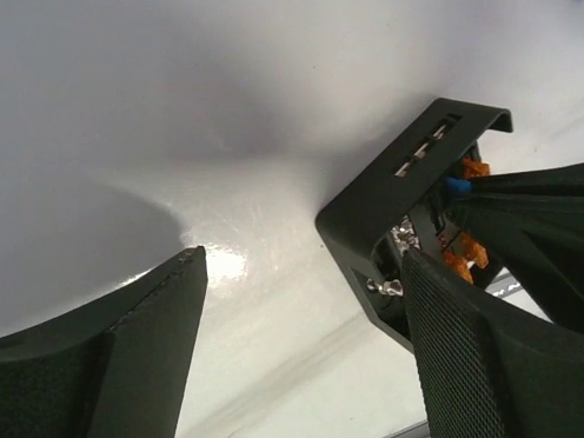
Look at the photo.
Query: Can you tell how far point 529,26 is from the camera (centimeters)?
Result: Depth: 22.6 centimeters.
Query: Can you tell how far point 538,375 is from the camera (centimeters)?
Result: Depth: 6.1 centimeters.
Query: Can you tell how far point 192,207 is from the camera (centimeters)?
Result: Depth: 15.1 centimeters.
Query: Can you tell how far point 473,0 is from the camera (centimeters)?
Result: Depth: 19.5 centimeters.
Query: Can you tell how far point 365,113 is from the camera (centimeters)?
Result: Depth: 18.1 centimeters.
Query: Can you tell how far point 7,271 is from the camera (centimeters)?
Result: Depth: 12.6 centimeters.
